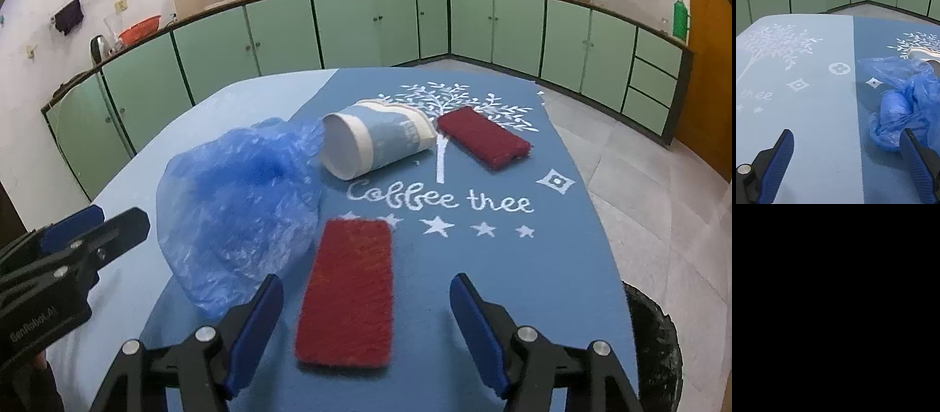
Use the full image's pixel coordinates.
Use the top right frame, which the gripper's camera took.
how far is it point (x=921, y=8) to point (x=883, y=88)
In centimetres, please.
Approximately 230.4 centimeters
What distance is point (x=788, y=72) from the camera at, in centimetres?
Approximately 27.3 centimeters
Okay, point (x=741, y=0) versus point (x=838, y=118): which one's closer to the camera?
Point (x=838, y=118)
